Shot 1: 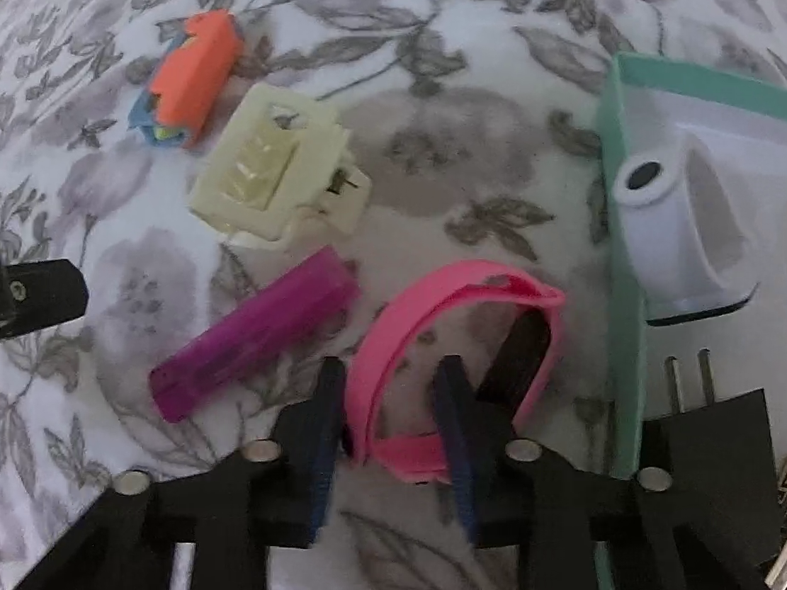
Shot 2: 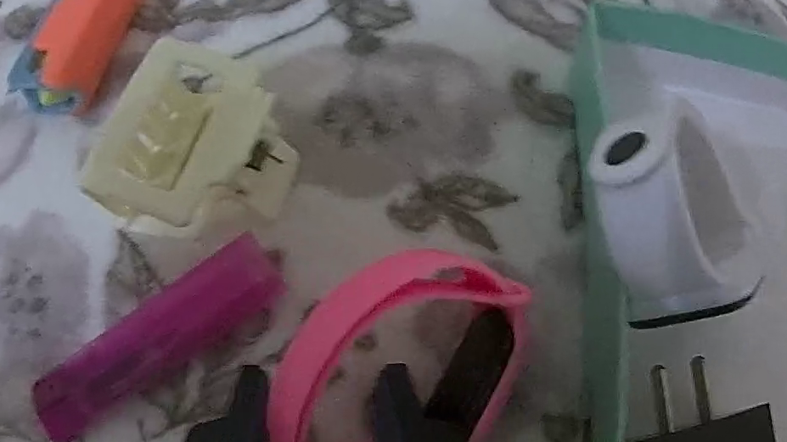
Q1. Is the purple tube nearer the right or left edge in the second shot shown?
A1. Left

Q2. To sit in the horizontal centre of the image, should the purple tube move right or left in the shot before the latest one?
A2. Right

